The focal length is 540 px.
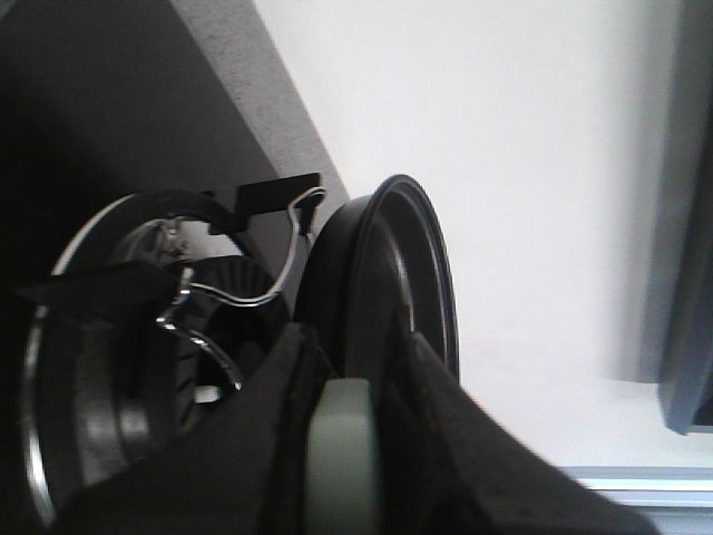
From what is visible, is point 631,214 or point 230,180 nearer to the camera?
point 230,180

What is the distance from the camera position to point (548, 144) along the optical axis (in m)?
0.465

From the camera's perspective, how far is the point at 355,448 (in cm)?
9.3

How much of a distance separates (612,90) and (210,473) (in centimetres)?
43.4

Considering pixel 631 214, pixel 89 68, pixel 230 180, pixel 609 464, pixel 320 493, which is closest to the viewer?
pixel 320 493

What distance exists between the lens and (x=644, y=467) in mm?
1034

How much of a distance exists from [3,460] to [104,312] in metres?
0.054

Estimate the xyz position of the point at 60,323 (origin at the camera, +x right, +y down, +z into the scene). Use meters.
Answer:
(-0.100, 0.027, 0.186)

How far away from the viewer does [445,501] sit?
0.219 ft

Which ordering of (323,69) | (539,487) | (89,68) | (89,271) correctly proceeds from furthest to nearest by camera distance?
1. (323,69)
2. (89,68)
3. (89,271)
4. (539,487)

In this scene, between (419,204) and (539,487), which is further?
(419,204)

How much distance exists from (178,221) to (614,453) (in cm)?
100.6

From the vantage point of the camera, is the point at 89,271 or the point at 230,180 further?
the point at 230,180

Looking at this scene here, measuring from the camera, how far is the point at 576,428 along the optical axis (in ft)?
3.084

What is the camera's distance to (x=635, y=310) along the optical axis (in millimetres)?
649

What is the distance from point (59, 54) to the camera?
21.9 cm

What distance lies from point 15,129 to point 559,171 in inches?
16.55

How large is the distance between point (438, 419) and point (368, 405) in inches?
0.92

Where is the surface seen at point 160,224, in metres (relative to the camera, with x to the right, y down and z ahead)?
(-0.087, -0.008, 0.243)

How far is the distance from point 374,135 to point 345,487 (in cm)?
41.6

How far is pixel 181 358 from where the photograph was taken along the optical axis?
21.0 centimetres

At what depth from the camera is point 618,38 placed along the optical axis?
0.383m

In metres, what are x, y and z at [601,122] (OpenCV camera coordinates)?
(0.195, -0.097, 0.440)
